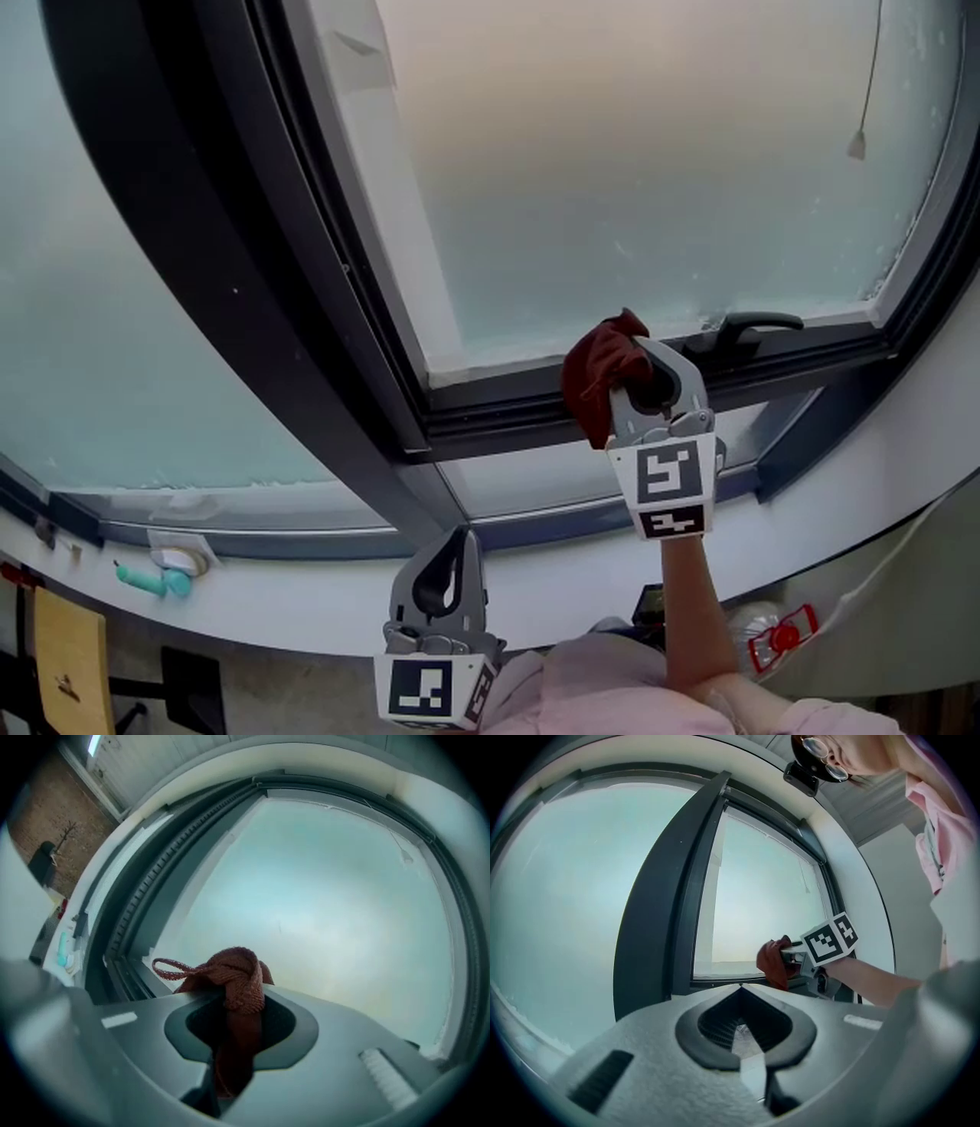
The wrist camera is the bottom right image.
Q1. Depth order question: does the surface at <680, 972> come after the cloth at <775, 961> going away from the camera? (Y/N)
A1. N.

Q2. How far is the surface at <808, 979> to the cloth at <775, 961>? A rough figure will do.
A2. Best guess: 0.08 m.

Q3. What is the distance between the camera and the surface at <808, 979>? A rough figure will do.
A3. Estimated at 0.22 m.

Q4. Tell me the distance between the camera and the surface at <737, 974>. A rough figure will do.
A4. 0.31 m, roughly.

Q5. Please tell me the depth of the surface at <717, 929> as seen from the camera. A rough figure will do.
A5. About 0.32 m.

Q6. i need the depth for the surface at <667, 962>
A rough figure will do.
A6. I'd say 0.16 m.

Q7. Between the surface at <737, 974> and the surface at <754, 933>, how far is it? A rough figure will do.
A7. That's roughly 0.14 m.

